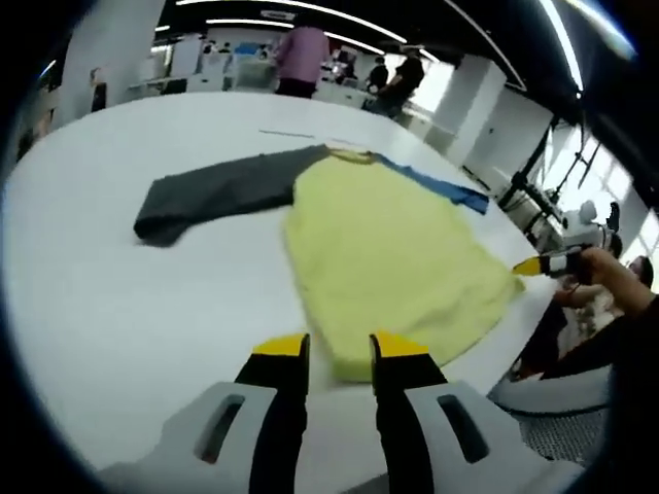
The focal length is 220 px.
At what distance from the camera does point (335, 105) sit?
927mm

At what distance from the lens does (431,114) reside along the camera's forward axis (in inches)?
155.51

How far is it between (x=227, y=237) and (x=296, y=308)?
0.335 feet

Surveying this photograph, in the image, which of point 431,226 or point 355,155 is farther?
point 355,155

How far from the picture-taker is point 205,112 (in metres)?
0.46

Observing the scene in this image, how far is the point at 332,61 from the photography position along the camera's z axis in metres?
3.99

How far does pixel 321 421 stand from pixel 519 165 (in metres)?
5.17

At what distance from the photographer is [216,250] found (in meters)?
0.19

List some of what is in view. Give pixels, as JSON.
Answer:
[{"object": "white table", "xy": [124, 309]}]

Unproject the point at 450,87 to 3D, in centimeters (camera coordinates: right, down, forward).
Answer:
(238.5, -327.7, 333.0)

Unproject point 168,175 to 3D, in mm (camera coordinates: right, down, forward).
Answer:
(-245, -96, 233)

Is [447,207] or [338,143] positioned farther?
[338,143]

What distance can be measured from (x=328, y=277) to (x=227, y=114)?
557 millimetres

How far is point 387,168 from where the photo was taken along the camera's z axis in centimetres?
44.7

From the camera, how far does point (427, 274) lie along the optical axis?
248 millimetres

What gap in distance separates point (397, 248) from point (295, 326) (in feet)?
0.53

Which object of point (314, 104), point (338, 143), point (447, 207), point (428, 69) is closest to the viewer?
point (447, 207)

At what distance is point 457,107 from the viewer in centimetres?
331.8
